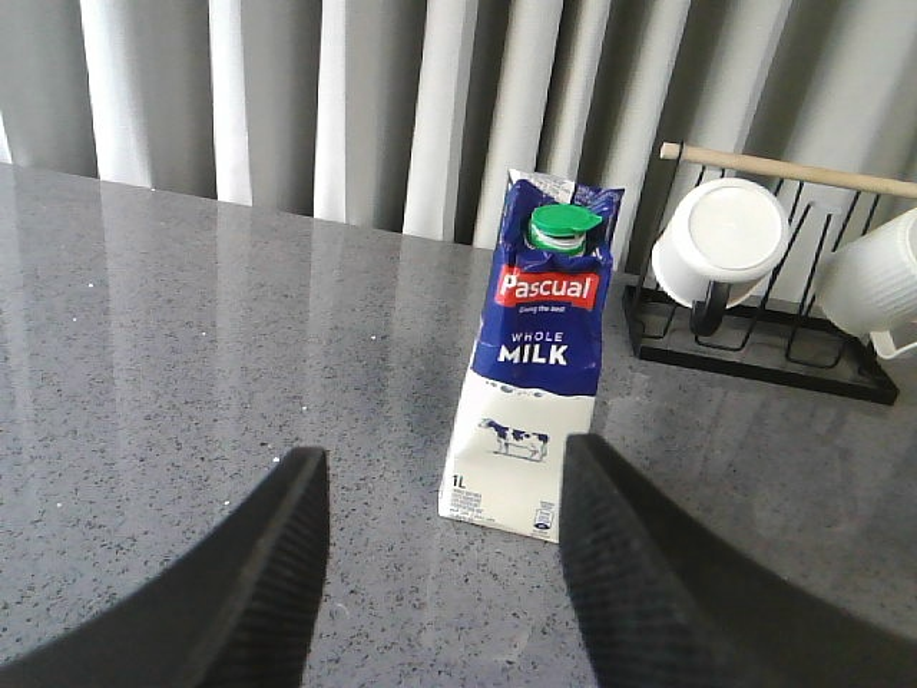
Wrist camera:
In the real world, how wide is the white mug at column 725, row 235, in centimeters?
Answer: 11.3 cm
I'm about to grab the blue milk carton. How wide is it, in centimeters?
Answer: 6.5 cm
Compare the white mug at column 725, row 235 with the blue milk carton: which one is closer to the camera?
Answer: The blue milk carton
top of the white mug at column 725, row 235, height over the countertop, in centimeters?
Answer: 16.0 cm
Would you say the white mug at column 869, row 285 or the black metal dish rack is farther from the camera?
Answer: The black metal dish rack
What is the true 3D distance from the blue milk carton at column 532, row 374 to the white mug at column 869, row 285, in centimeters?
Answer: 35.8 cm
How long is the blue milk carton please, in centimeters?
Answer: 20.1 cm
